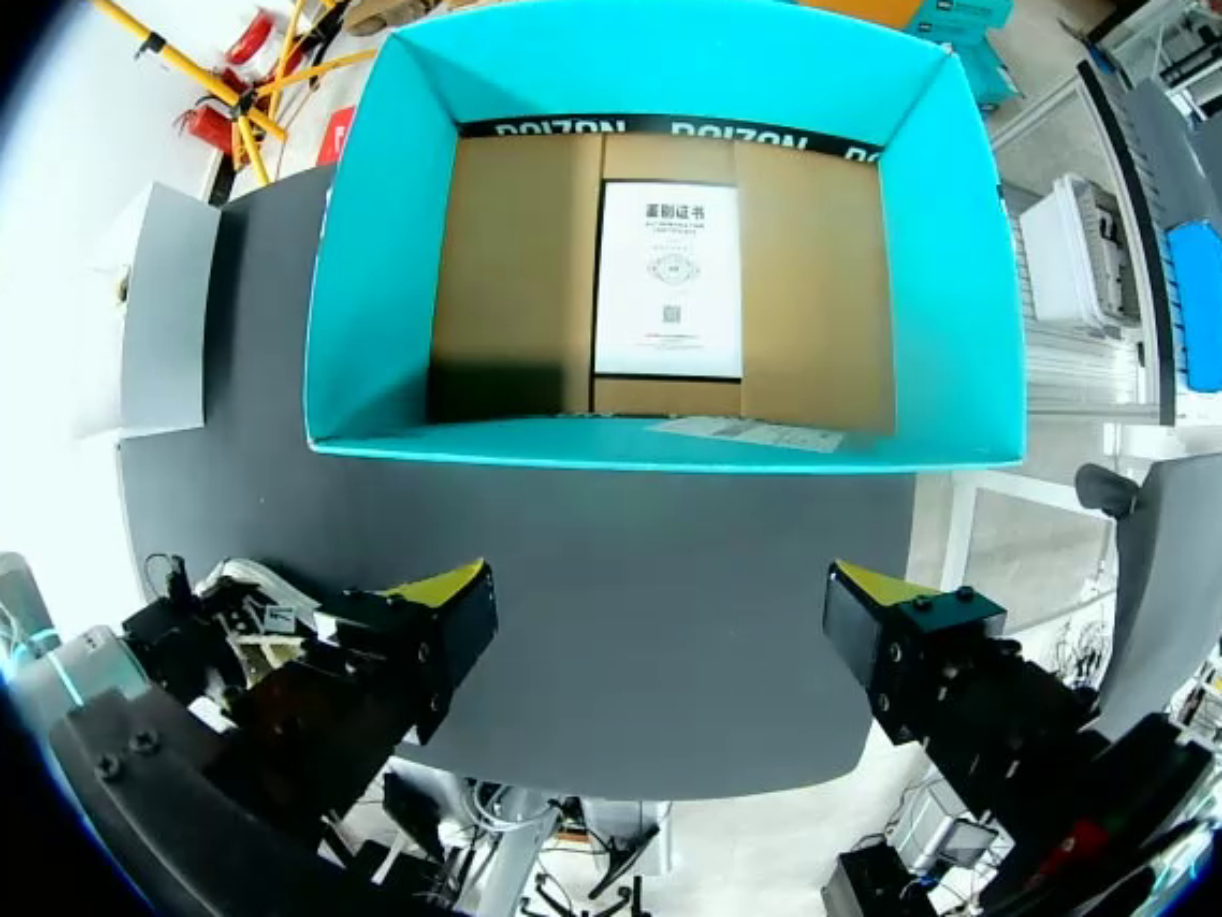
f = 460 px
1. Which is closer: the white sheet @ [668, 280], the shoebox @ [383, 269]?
The shoebox
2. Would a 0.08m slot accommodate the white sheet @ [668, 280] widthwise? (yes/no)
No
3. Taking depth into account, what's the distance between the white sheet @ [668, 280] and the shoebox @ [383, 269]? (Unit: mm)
Approx. 216mm
